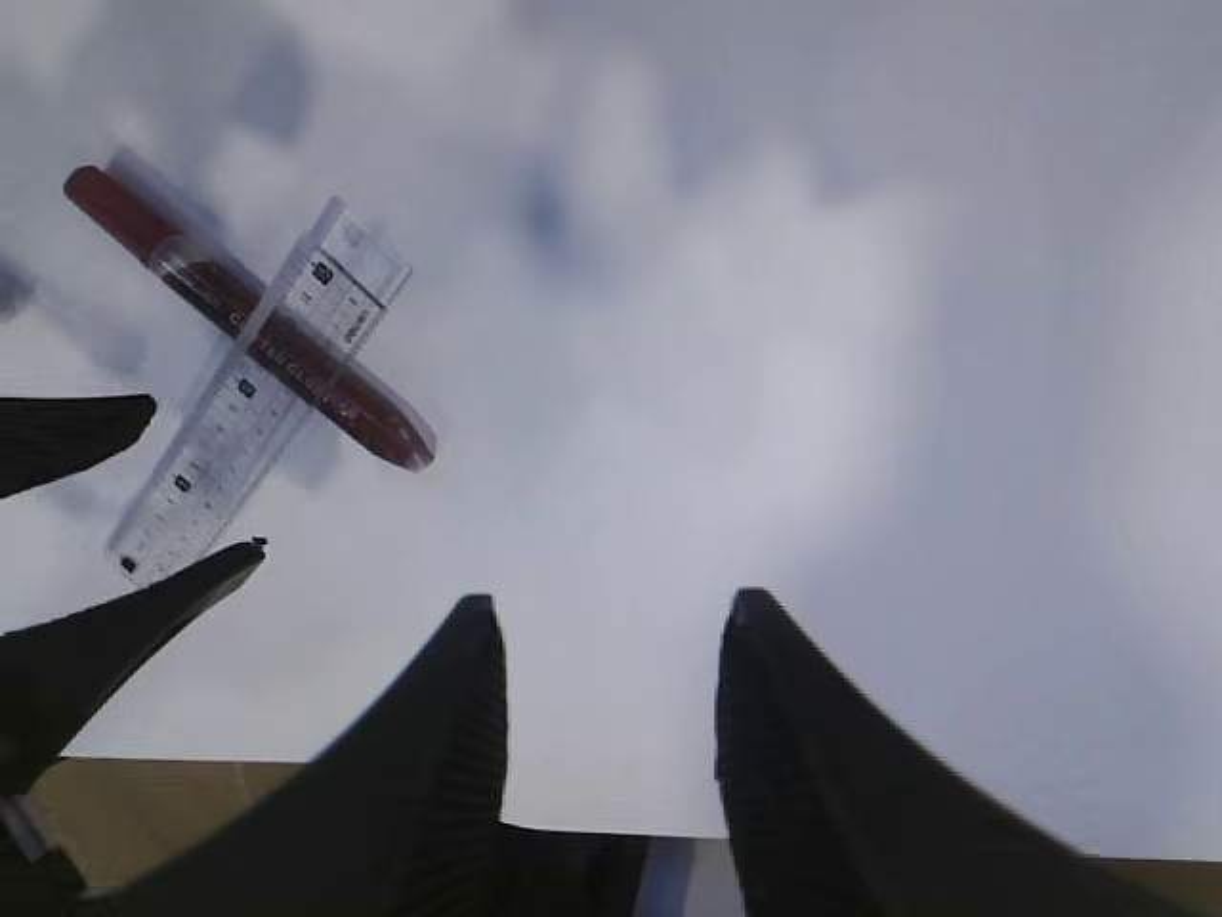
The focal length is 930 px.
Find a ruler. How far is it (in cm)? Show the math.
Pixel: (337, 285)
Edge pixels: (215, 376), (297, 431)
Size in pixels = √((297 - 215)² + (431 - 376)²) = 99 px
Physical size ≈ 2.9 cm
Distance = focal length · physical size / size in pixels = 930 · 2.9 / 99 = 27.2 cm
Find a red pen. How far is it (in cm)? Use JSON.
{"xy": [363, 405], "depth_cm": 27.2}
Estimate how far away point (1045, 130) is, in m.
0.21
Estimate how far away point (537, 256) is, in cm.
25.2
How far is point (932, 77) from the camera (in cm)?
21.3
